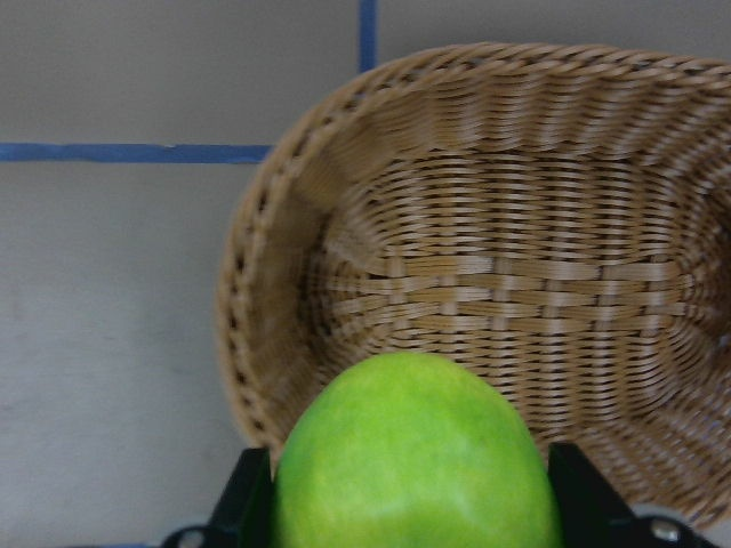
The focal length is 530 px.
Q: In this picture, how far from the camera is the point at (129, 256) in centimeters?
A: 29.3
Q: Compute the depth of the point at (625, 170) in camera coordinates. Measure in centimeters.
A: 31.4
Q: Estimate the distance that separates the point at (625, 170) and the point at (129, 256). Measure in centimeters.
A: 29.1
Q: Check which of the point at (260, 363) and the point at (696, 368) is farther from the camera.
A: point at (696, 368)
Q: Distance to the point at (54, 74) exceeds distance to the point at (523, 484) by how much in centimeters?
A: 13.4
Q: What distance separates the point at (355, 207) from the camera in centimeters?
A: 29.7
